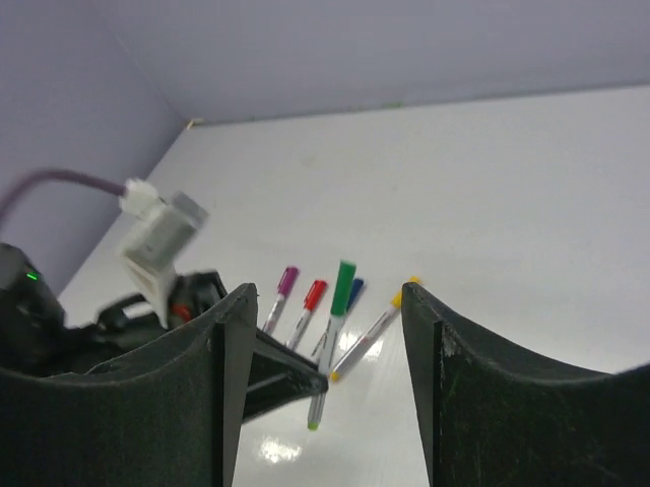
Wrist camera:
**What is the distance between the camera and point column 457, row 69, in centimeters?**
59.7 cm

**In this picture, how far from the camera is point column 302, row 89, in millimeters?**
726 mm

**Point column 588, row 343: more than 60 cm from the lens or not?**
no

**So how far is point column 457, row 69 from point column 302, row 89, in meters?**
0.277 m

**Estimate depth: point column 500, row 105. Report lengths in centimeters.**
56.3 cm

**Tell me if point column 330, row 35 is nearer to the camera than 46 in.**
yes

